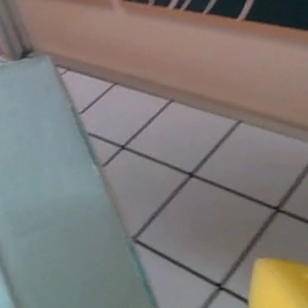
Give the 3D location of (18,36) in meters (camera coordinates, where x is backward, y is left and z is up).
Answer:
(-0.904, 0.234, 0.203)

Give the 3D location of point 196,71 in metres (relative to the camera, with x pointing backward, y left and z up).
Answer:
(-0.699, -0.053, 0.106)

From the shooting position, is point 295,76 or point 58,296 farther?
point 295,76

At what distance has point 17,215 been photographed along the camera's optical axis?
0.476 feet

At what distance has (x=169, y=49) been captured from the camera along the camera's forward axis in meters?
0.704

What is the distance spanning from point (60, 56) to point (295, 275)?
0.816m

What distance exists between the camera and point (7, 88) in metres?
0.154

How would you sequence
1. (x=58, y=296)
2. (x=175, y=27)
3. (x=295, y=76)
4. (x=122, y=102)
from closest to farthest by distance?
1. (x=58, y=296)
2. (x=295, y=76)
3. (x=175, y=27)
4. (x=122, y=102)

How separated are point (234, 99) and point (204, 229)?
0.648 ft

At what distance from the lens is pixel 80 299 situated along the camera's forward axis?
0.495ft

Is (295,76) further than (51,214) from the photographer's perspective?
Yes

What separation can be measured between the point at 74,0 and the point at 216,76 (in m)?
0.246

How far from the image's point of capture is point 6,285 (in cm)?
13.7

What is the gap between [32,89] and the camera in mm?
160

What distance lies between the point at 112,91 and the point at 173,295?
33.7cm

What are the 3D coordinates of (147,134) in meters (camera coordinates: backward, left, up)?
(-0.666, 0.009, 0.024)

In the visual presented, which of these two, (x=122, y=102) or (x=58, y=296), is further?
(x=122, y=102)

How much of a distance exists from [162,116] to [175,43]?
9.6cm

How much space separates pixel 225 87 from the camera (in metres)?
0.680

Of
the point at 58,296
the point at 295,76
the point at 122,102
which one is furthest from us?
the point at 122,102

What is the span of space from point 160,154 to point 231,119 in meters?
0.095

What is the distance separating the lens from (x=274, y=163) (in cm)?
58.9

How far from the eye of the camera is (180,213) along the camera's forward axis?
1.849ft
